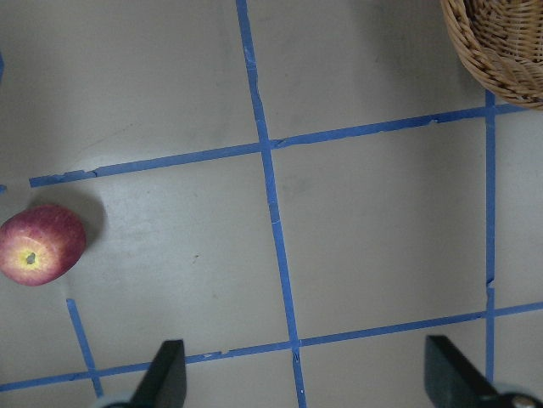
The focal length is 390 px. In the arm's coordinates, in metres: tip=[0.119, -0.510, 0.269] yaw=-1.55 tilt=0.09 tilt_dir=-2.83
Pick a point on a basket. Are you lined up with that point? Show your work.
Basket: at (496, 34)
Where the gripper would land: (277, 208)
Error right in the picture ≈ 0.212 m
Error up in the picture ≈ 0.170 m
Picture right, in the arm's axes = (cos(yaw), sin(yaw)) = (cos(-1.55), sin(-1.55)) = (0.021, -1.000)
Picture up, in the arm's axes = (-sin(yaw), cos(yaw)) = (1.000, 0.021)
Move = error right × picture right + error up × picture up = 0.212 × (0.021, -1.000) + 0.170 × (1.000, 0.021) = (0.174, -0.208) m
Goal = tip + move = (0.119, -0.510) + (0.174, -0.208) = (0.293, -0.718) m
Length of the move = √(0.174² + (-0.208)²) = 0.271 m
Lined up (within 0.02 m)? 0.271 ≥ 0.02, so no
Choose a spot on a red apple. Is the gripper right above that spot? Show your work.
Red apple: at (42, 240)
Where the gripper would land: (277, 208)
Error right in the picture ≈ -0.220 m
Error up in the picture ≈ -0.011 m
Picture right, in the arm's axes = (cos(yaw), sin(yaw)) = (cos(-1.55), sin(-1.55)) = (0.021, -1.000)
Picture up, in the arm's axes = (-sin(yaw), cos(yaw)) = (1.000, 0.021)
Move = error right × picture right + error up × picture up = -0.220 × (0.021, -1.000) + (-0.011) × (1.000, 0.021) = (-0.016, 0.220) m
Goal = tip + move = (0.119, -0.510) + (-0.016, 0.220) = (0.103, -0.290) m
Length of the move = √((-0.016)² + 0.220²) = 0.221 m
Lined up (within 0.02 m)? 0.221 ≥ 0.02, so no
